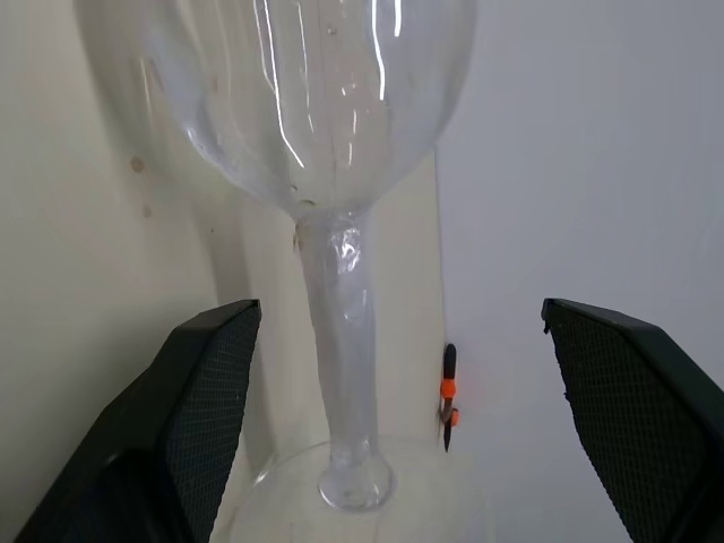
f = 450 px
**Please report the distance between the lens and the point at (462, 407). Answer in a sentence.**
The distance from the camera to the point at (462, 407) is 62.1 centimetres.

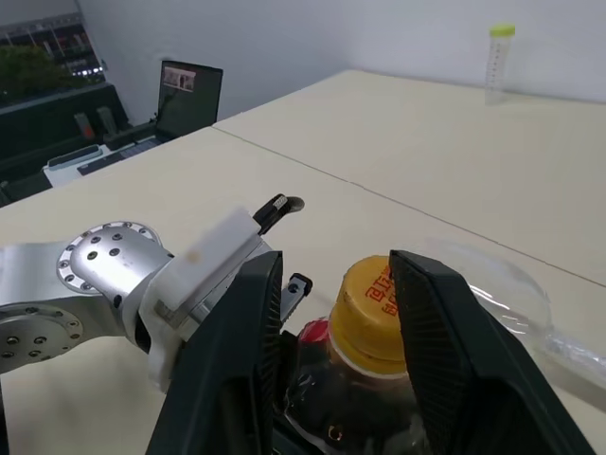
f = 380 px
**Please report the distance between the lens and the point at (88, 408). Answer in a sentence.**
The distance from the camera to the point at (88, 408) is 26.3 centimetres.

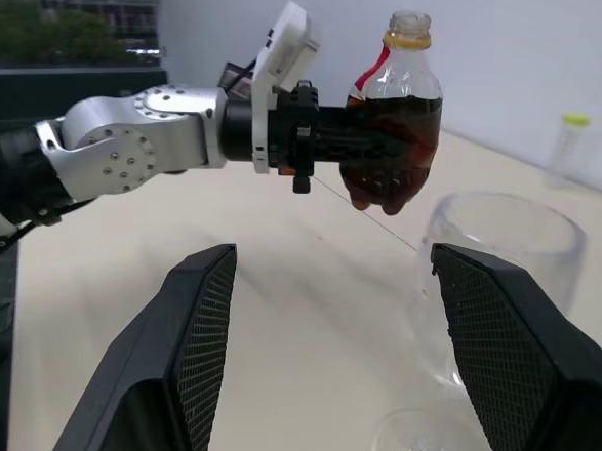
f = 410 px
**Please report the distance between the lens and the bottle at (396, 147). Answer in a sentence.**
The distance from the camera to the bottle at (396, 147) is 28.5 centimetres.

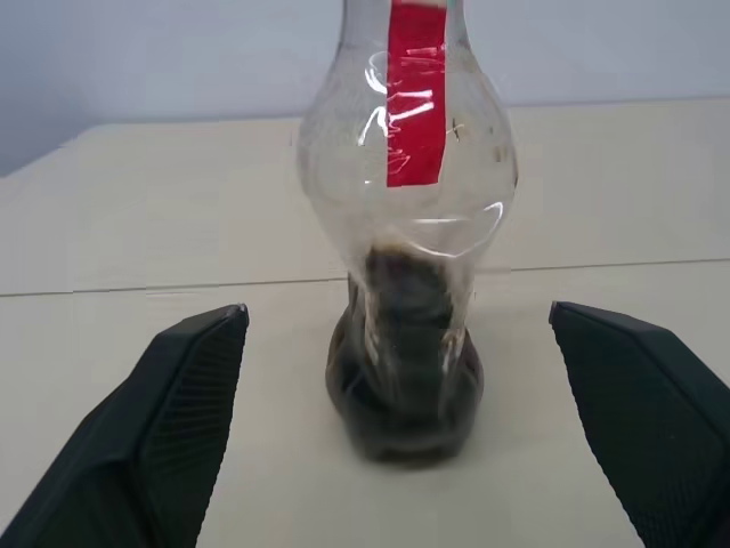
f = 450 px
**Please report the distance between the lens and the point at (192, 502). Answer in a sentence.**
The distance from the camera to the point at (192, 502) is 6.9 centimetres.

